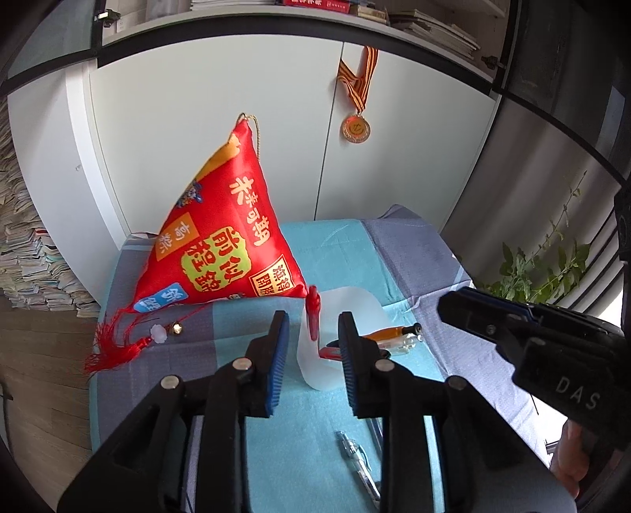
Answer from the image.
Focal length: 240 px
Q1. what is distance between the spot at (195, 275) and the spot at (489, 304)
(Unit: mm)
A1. About 222 millimetres

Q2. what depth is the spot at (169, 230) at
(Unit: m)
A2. About 0.193 metres

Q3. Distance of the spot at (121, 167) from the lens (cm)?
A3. About 37.7 centimetres

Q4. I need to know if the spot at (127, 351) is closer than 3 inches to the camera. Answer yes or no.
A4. No

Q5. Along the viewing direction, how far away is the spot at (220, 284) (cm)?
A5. About 21.7 centimetres

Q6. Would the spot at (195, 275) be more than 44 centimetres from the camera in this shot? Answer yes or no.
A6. No

